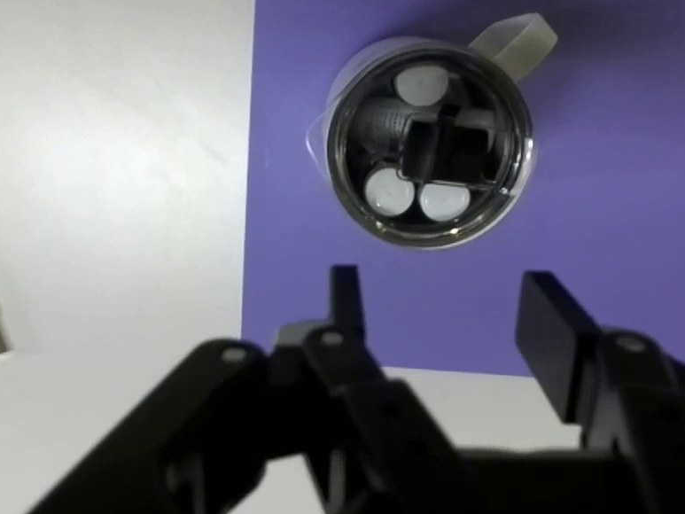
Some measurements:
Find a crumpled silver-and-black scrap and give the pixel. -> Crumpled silver-and-black scrap not visible
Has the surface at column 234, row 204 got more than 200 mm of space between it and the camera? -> Yes
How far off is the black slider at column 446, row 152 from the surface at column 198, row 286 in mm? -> 187 mm
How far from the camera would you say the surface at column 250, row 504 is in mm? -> 449 mm
